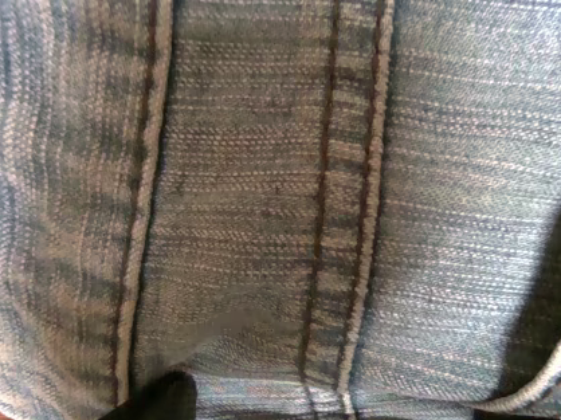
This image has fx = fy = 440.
- the denim seen at (389, 208) lateral position vs fingertips (centimeters; use signs: + is right): 1.0
- shift to point the jaws at the stitched hem seen at (142, 200) (centimeters; use signs: + is right and down): -3.7, -4.3
- the stitched hem seen at (142, 200) approach-axis distance ahead of gripper (centimeters): 0.8
- lens-to-denim seen at (389, 208) distance (centimeters): 7.9
